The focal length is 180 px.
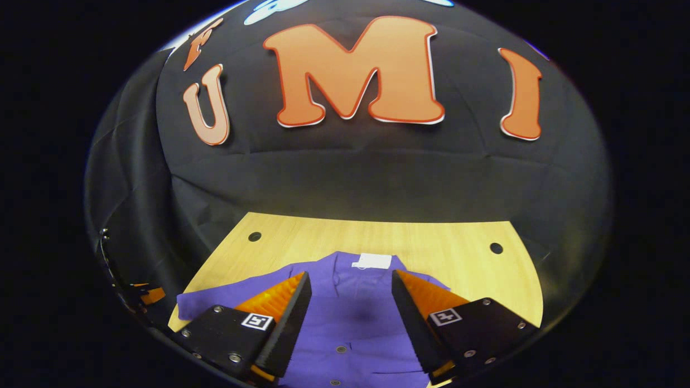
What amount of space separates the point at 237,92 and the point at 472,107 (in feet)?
1.854

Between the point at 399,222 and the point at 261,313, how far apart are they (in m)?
0.568

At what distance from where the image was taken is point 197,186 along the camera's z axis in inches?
24.54

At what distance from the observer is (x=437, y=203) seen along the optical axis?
49.4 cm

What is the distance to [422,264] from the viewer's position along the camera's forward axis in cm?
42.3

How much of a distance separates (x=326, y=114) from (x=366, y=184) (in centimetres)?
23.7

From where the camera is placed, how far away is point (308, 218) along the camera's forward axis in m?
0.659

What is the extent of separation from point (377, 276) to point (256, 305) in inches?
14.84

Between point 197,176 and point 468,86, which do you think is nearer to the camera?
point 468,86

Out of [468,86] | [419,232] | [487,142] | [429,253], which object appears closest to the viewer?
[468,86]

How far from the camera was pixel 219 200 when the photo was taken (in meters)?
0.664

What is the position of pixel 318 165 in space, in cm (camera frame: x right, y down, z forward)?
(-7.1, -8.6, 47.2)

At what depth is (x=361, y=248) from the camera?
50.6 centimetres

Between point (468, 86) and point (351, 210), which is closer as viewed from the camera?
point (468, 86)

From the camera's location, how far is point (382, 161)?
426 mm

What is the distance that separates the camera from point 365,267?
0.426 m

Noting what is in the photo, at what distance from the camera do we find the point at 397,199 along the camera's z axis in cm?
51.4

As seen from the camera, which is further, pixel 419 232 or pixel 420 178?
pixel 419 232

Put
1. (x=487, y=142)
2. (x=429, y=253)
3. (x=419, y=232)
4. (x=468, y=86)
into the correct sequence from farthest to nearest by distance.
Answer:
(x=419, y=232) > (x=429, y=253) > (x=487, y=142) > (x=468, y=86)

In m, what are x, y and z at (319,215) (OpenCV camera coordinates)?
(-0.092, 0.087, 0.633)

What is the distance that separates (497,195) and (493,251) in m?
0.202

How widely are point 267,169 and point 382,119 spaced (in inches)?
14.59

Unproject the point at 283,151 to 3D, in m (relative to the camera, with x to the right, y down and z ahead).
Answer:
(-0.165, -0.132, 0.455)
